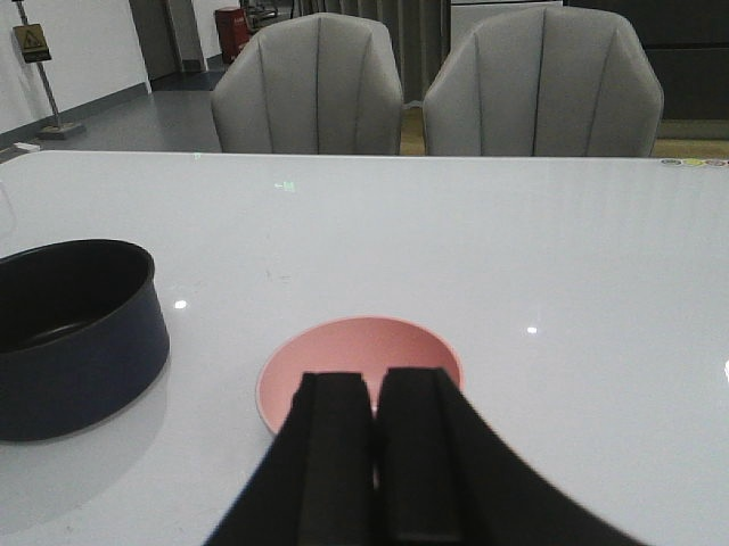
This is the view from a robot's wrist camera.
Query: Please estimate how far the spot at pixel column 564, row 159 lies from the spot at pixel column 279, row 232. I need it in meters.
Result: roughly 0.448 meters
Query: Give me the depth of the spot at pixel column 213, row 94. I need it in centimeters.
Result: roughly 133.9 centimeters
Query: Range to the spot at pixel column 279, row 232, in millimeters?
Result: roughly 704 millimeters
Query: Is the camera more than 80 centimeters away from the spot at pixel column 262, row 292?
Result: no
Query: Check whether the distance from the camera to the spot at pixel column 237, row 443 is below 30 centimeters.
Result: no
